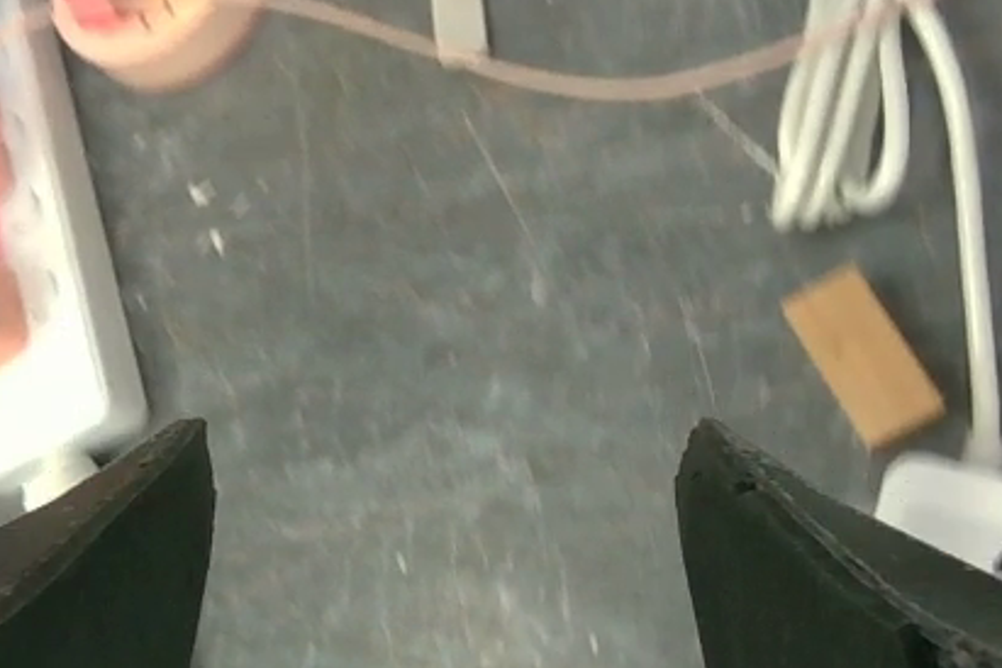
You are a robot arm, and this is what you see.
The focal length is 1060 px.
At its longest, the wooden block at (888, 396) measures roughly 5.2 cm.
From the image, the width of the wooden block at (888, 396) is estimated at 2.5 cm.
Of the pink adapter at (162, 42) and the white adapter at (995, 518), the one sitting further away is the pink adapter.
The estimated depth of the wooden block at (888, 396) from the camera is 30.3 cm.
